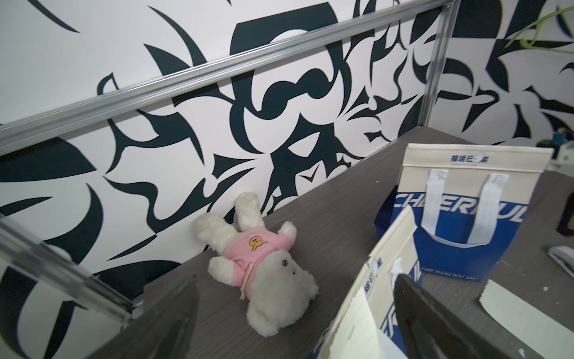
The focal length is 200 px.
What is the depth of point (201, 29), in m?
0.362
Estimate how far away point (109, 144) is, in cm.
35.7
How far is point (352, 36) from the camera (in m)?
0.543
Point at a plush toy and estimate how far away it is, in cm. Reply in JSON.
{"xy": [256, 264], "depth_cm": 39.5}
